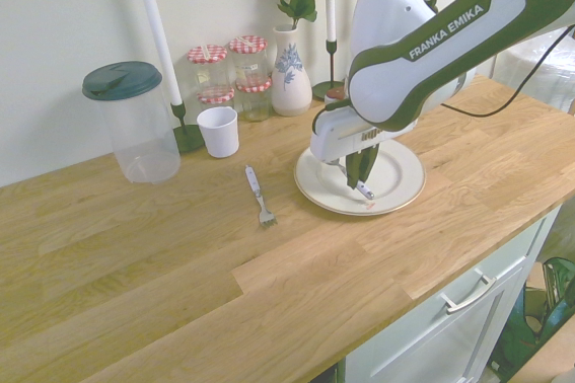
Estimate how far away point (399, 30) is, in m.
0.52
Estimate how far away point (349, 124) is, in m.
0.61
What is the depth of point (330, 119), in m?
0.59
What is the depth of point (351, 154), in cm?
68.4
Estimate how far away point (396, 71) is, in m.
0.42
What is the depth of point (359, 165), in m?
0.70
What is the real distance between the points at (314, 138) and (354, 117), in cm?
6.9
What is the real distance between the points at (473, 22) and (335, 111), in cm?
27.0
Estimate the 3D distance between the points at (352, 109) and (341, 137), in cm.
4.5
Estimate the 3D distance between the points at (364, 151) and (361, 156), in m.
0.01
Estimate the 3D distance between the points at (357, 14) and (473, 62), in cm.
21.2
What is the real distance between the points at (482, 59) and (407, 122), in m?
0.11
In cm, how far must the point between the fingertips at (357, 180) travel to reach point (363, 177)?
1.8
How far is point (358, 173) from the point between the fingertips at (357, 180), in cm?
3.5
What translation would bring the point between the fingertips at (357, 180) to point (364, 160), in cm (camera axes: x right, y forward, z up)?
1.0, -3.4, 3.8
